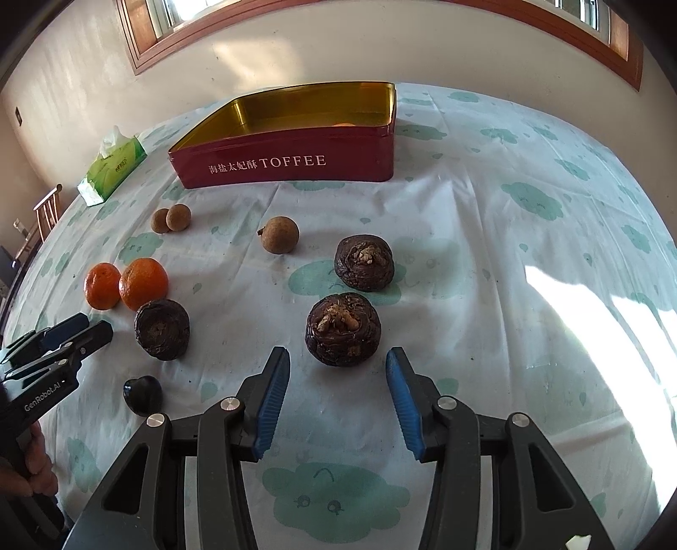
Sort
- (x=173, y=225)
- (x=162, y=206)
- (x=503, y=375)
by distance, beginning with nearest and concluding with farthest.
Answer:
(x=503, y=375) < (x=173, y=225) < (x=162, y=206)

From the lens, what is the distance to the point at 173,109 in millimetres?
610

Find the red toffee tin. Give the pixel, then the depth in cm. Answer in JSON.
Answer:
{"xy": [296, 163], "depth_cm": 20.4}

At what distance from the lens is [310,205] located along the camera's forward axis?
7.76 inches

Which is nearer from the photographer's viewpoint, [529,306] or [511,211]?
[529,306]

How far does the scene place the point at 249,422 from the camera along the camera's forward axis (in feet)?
0.23

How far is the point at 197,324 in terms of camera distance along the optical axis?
15.0 cm

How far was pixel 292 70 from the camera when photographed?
1.601 feet

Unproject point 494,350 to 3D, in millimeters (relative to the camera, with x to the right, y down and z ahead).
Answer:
(84, 34, 118)

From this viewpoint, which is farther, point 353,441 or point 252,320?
point 252,320

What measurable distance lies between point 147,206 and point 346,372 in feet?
0.97

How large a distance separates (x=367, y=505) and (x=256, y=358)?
0.317ft

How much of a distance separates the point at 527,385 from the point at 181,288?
230mm

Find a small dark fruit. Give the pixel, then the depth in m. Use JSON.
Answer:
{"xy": [143, 394], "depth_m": 0.108}

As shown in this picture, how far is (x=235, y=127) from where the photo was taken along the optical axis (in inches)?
12.59

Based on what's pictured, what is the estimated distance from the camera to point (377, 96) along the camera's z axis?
27.4 cm

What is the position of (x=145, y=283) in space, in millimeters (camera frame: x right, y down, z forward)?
(-132, -3, 145)

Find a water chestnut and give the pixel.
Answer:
(343, 329)

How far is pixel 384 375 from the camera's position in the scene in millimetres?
122

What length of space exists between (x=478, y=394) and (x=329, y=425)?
2.94 inches
